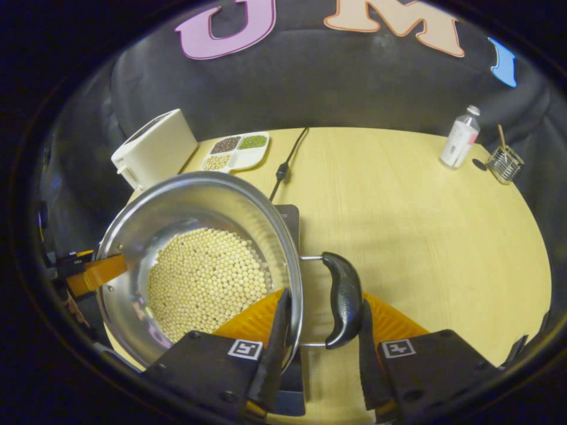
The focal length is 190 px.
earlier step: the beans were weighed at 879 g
Prompt: I need to know which of the spot at pixel <256, 115> and the spot at pixel <417, 238> is farther from the camera. Answer in JSON.
Response: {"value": "spot at pixel <256, 115>"}

Prompt: Along the camera's viewing axis, how much farther is the spot at pixel <370, 237> than the spot at pixel <204, 336> in mm? Answer in JSON.
Response: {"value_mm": 191}

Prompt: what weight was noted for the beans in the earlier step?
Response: the beans were weighed at 879 g.

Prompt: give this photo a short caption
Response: gripper at a pot of pale beans

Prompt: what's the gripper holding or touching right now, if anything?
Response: it looks like it's gripping the rim or handle side of a metal pot.

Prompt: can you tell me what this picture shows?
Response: a gripper is at a metal pot of pale round beans on a light wooden table, with a white toaster-like appliance, a divided tray, a bottle and a small wire holder further back.

